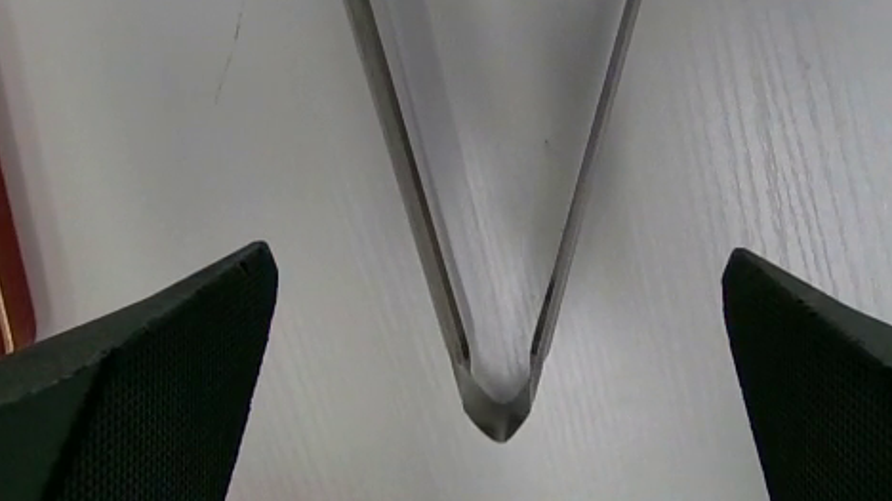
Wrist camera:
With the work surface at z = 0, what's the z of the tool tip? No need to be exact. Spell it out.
ten centimetres
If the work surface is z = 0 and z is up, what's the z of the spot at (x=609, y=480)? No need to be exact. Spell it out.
zero centimetres
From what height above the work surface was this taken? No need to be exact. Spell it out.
twenty-five centimetres
